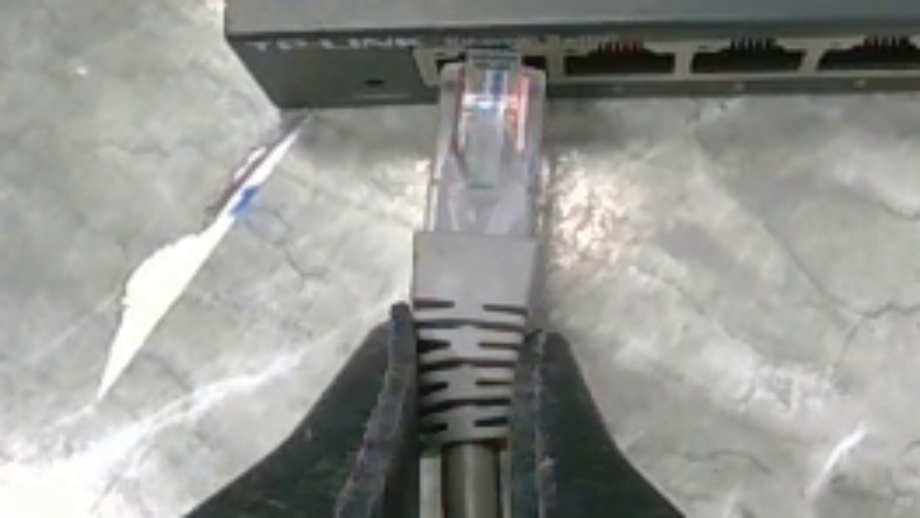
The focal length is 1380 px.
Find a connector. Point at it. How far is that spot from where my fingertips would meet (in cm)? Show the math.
Where the fingertips would meet: pixel (466, 367), depth ≈ 14.9 cm
Connector: pixel (470, 253), depth ≈ 14.7 cm
Forward = object depth - fingertip depth = 14.7 - 14.9 = -0.2 cm
Right of the fingertips ≈ 0.0 cm
Down from the fingertips ≈ -1.2 cm
Distance = √(forward² + right² + down²) = √((-0.2)² + 0.0² + (-1.2)²) = 1.2 cm
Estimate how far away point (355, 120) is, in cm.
17.3
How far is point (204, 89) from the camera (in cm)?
17.5
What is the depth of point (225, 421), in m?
0.165
